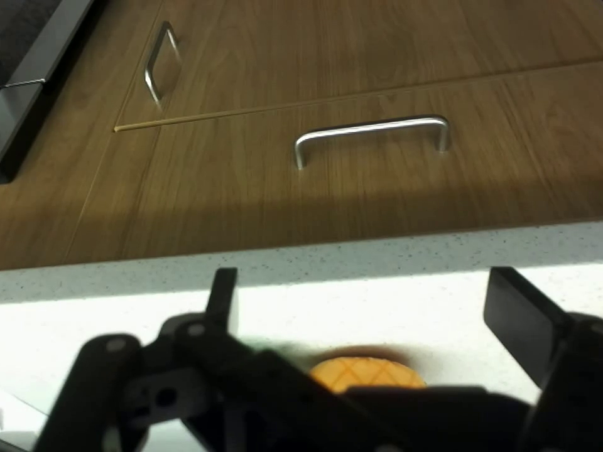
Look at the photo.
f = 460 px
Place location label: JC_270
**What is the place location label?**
JC_270

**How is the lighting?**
The white surface is brightly lit and washed out, while the wood is in dimmer light.

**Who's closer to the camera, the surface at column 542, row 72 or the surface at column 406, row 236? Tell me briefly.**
The surface at column 406, row 236 sits closer.

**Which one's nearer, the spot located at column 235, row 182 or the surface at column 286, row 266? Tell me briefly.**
The closer one is the surface at column 286, row 266.

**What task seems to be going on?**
Reaching for an orange item

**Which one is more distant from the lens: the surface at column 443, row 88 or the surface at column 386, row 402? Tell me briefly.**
My answer is the surface at column 443, row 88.

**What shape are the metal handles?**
Thin bars with bent ends

